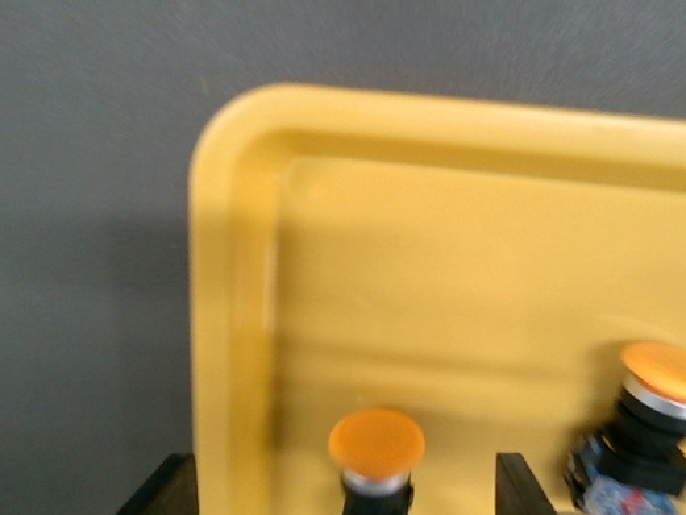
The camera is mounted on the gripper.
Q: In a 1x2 grid whose cells are indexed by decreasing x, which cell contains the yellow tray at (x=452, y=262), column 1 or column 0? Answer in JSON.
A: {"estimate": "column 0"}
Q: To slide the yellow tray at (x=452, y=262) to the horizontal centre of the photo, which way should it move, left or right? Answer in JSON.
A: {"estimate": "left"}
